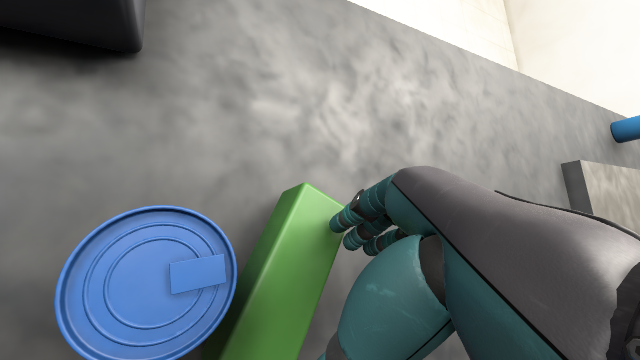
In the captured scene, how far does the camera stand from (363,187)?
0.968 feet

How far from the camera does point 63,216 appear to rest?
0.575ft

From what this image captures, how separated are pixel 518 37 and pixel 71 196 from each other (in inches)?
136.12

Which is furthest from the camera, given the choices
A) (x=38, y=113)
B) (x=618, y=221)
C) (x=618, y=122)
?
(x=618, y=122)

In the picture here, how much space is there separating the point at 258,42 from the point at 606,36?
301.5 centimetres

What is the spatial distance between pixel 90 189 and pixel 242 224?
105 mm

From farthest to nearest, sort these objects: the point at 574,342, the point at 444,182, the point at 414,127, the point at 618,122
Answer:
the point at 618,122, the point at 414,127, the point at 444,182, the point at 574,342

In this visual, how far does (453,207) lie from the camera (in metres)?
0.079

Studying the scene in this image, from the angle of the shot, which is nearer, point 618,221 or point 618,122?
point 618,221

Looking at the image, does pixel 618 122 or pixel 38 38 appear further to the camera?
pixel 618 122

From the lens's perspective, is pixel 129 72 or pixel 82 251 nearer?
pixel 82 251

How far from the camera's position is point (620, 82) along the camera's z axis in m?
1.980

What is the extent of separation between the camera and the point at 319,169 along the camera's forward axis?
0.896 ft

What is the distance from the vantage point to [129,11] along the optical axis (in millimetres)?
174

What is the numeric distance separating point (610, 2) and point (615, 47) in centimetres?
35.7

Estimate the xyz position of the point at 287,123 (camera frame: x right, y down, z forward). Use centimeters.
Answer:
(-3.2, -5.6, 26.6)

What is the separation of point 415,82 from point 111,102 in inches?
13.49

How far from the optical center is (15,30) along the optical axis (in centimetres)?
18.2

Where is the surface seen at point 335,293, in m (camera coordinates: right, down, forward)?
(0.015, 0.107, 0.255)

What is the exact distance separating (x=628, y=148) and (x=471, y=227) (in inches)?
43.02

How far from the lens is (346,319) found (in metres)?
0.088

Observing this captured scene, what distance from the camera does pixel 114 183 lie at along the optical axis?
0.191m

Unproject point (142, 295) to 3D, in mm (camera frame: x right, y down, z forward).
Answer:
(-77, 50, 118)
